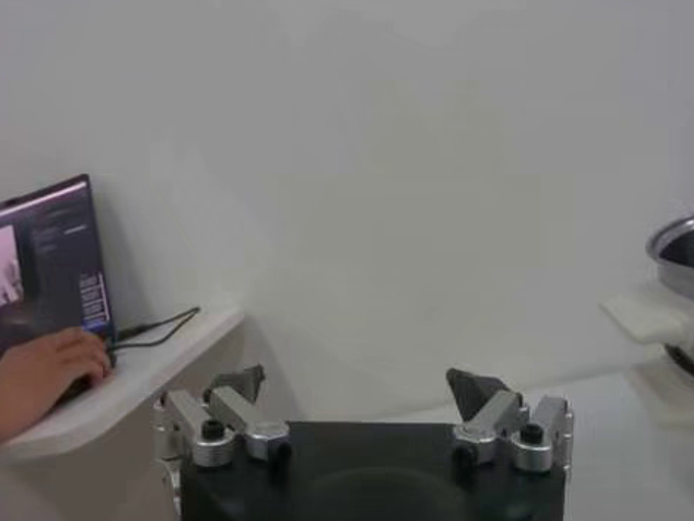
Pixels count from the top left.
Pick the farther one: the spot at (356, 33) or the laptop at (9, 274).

the laptop at (9, 274)

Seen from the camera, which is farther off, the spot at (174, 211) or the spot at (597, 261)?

the spot at (174, 211)

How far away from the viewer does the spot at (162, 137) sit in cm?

68.3 cm

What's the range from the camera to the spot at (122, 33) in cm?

67.7 cm

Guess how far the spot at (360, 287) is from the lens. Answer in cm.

65.0 cm

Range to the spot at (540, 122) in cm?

58.1 cm

